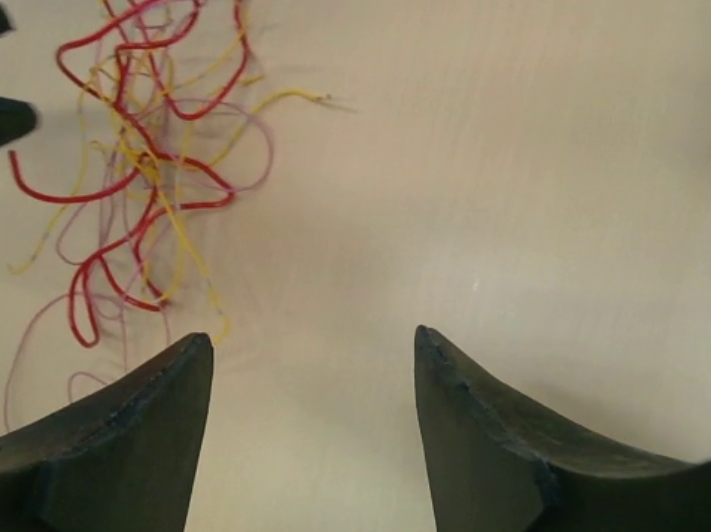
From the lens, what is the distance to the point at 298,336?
0.814 feet

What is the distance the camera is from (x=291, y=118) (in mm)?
272

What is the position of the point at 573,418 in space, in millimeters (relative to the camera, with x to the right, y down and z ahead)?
(71, 50, 195)

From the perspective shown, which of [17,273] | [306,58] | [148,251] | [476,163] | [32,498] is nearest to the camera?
[32,498]

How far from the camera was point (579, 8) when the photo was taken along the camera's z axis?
0.22 meters

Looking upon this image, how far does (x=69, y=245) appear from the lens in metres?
0.33

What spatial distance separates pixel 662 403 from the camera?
7.28 inches

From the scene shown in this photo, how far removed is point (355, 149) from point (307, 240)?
44mm

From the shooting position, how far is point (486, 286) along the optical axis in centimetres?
21.6

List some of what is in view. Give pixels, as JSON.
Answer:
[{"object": "cables", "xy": [143, 160]}]

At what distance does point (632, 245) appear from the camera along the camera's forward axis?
7.77 inches

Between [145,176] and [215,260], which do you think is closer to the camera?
[215,260]

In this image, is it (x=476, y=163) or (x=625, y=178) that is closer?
(x=625, y=178)

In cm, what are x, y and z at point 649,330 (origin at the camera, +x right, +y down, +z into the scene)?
(9.4, 2.0, 19.0)

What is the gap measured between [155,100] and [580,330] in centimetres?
24.4

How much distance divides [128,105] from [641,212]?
26.6cm

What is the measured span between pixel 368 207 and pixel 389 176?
0.050 ft

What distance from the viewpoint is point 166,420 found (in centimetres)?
10.5
